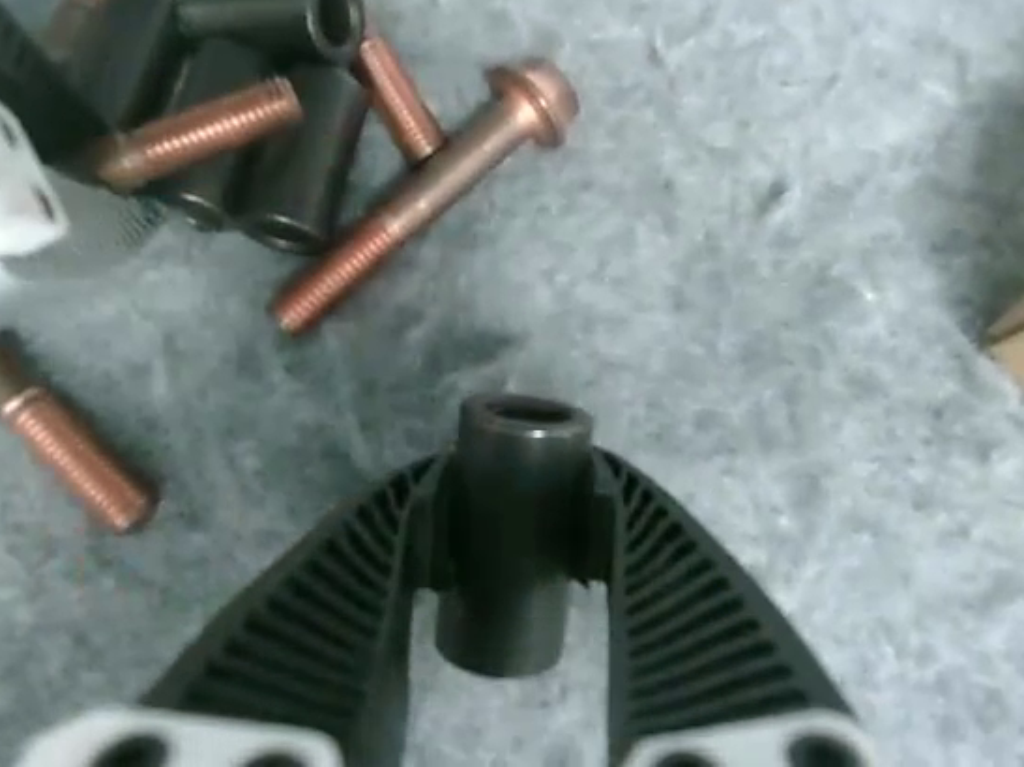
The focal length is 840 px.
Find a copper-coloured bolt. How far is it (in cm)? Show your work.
Position in the image: (145, 154)
Opposite edges: (95, 173), (294, 95)
Size in pixels = √((294 - 95)² + (173 - 95)²) = 214 px
Actual size ≈ 3.6 cm
Depth = focal length × actual size / size in pixels = 840 × 3.6 / 214 = 14.1 cm
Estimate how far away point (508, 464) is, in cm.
11.5
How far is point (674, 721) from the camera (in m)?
0.080
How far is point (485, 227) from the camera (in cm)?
17.2
